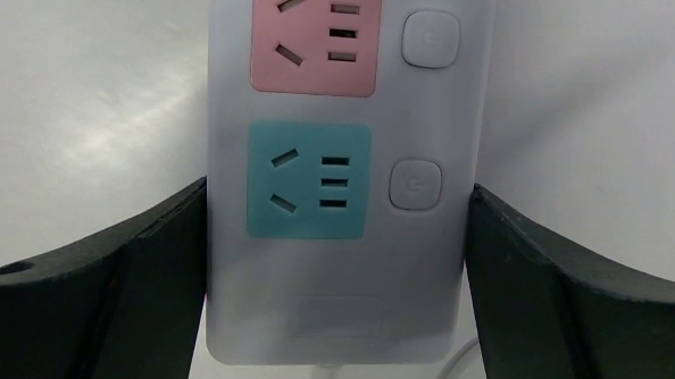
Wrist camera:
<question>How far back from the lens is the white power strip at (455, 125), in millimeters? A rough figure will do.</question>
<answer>119 mm</answer>
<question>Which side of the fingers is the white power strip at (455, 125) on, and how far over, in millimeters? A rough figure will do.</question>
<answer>right 31 mm</answer>
